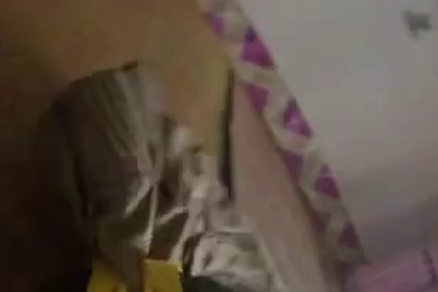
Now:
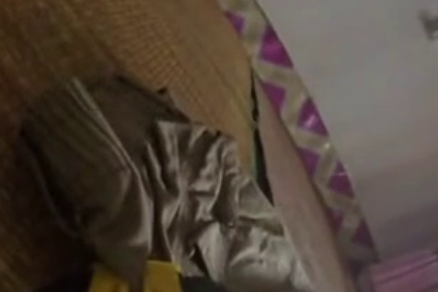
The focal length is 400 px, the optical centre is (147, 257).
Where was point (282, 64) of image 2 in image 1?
[264, 65]
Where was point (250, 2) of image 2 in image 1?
[230, 2]
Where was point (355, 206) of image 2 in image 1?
[341, 207]
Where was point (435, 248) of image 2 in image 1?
[423, 250]
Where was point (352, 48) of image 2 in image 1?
[335, 48]
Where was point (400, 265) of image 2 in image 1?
[388, 267]
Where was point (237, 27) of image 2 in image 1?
[217, 29]
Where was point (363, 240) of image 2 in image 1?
[350, 241]
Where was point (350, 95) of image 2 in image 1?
[334, 95]
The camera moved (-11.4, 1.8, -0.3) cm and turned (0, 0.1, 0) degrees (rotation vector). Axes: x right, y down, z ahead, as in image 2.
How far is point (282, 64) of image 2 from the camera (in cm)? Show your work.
Same point in image 1: (264, 65)
Lens distortion: too large to triangulate
Depth by eye: about 201.4 cm
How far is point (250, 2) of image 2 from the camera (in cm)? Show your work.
Same point in image 1: (230, 2)
Lens distortion: too large to triangulate
Depth by eye: about 181.9 cm
